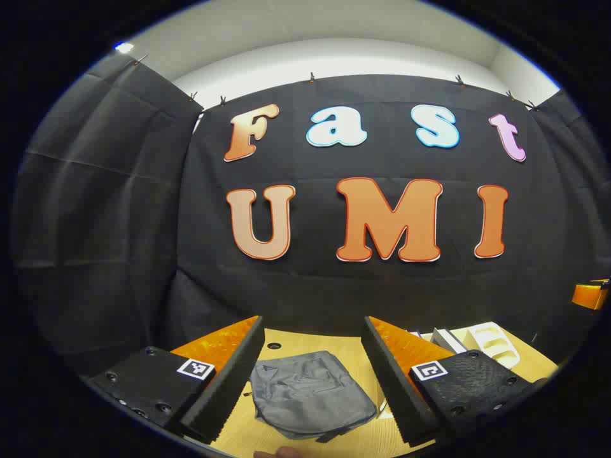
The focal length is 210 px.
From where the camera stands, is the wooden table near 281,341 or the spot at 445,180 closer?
The spot at 445,180.
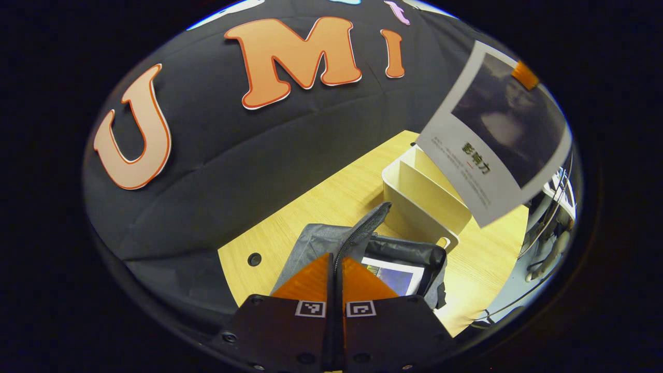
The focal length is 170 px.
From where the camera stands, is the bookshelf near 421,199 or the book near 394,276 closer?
The book.
